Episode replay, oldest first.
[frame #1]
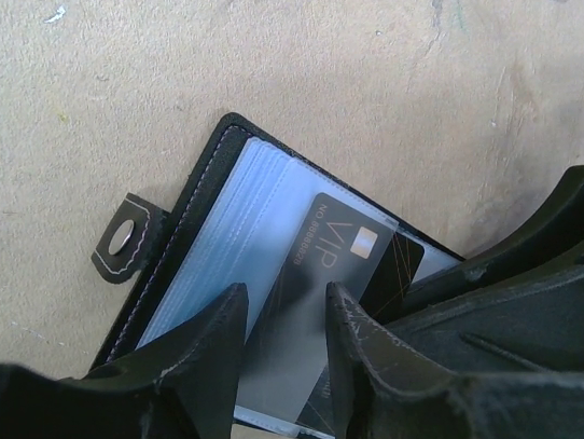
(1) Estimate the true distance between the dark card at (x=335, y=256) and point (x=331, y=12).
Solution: Going straight from the dark card at (x=335, y=256) to point (x=331, y=12) covers 9.5 cm.
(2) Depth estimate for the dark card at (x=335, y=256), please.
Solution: Along the camera's viewing axis, the dark card at (x=335, y=256) is 16.2 cm out.
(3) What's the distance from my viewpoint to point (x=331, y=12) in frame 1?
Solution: Measured from the camera, point (x=331, y=12) in frame 1 is 16.4 cm away.
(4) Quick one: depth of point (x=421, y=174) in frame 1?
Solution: The depth at point (x=421, y=174) in frame 1 is 19.1 cm.
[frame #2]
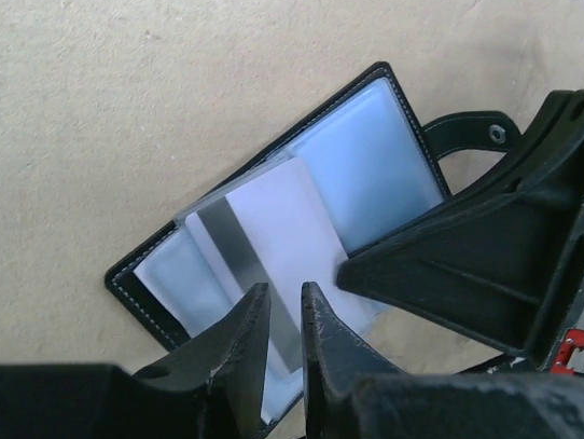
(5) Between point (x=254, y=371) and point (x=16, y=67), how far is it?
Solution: The real-world distance between point (x=16, y=67) and point (x=254, y=371) is approximately 12.3 cm.
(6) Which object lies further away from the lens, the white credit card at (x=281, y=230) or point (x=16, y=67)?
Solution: Checking the white credit card at (x=281, y=230) against point (x=16, y=67), the farther from the camera turns out to be the white credit card at (x=281, y=230).
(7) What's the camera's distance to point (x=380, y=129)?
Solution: Point (x=380, y=129) is at a depth of 19.6 cm.
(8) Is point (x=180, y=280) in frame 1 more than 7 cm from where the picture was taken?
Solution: Yes.
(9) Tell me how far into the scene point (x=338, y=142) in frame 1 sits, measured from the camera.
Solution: As far as I can tell, point (x=338, y=142) in frame 1 is 17.1 cm from the camera.
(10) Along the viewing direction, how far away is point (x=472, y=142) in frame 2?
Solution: Seen from the camera, point (x=472, y=142) in frame 2 lies at a depth of 21.9 cm.
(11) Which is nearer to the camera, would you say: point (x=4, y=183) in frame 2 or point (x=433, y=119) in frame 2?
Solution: In the comparison between point (x=4, y=183) in frame 2 and point (x=433, y=119) in frame 2, the closer to the camera is point (x=4, y=183) in frame 2.
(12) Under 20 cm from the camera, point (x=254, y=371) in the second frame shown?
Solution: Yes.
